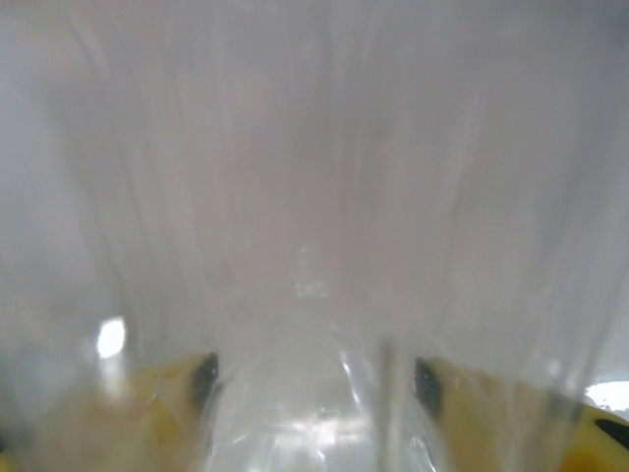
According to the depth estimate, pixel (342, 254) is one hundred seventy-three millimetres from the camera.
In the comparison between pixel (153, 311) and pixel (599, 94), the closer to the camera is pixel (599, 94).
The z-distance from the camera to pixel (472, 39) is one hundred fifty millimetres.
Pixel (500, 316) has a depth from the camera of one hundred fifty-three millimetres.
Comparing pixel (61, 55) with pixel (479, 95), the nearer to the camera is pixel (479, 95).
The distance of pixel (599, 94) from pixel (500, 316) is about eighty-eight millimetres.
